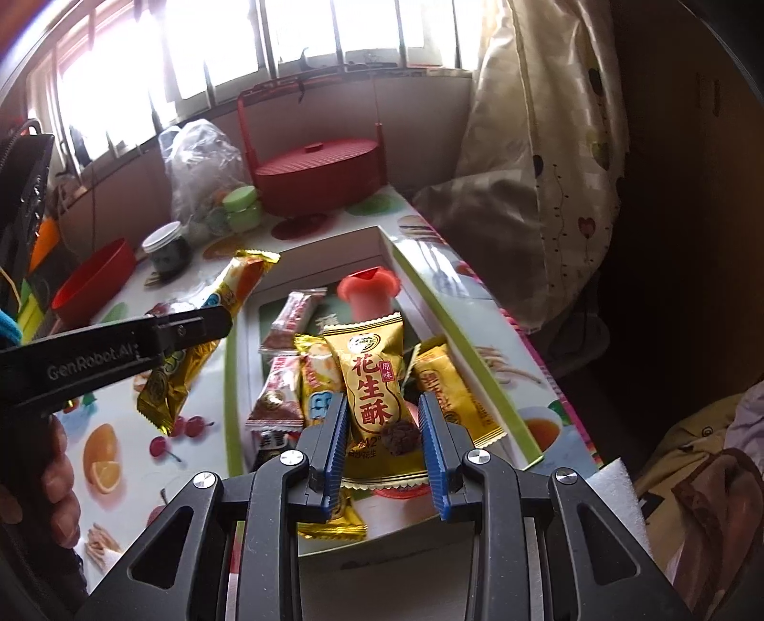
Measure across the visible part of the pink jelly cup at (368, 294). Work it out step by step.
Real size ≈ 4.3 cm
Opposite edges: (343, 300), (400, 287)
Apparent size = √((400 − 343)² + (300 − 287)²) = 58 px
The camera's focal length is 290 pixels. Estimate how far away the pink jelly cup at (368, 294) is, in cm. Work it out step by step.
Distance from the camera = focal length × real size ÷ apparent size = 290 × 4.3 ÷ 58 = 21.5 cm
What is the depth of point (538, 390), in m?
0.172
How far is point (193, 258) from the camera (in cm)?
37.2
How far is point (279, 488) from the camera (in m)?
0.063
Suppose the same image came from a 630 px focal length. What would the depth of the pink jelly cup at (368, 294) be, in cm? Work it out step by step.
Distance from the camera = focal length × real size ÷ apparent size = 630 × 4.3 ÷ 58 = 46.7 cm
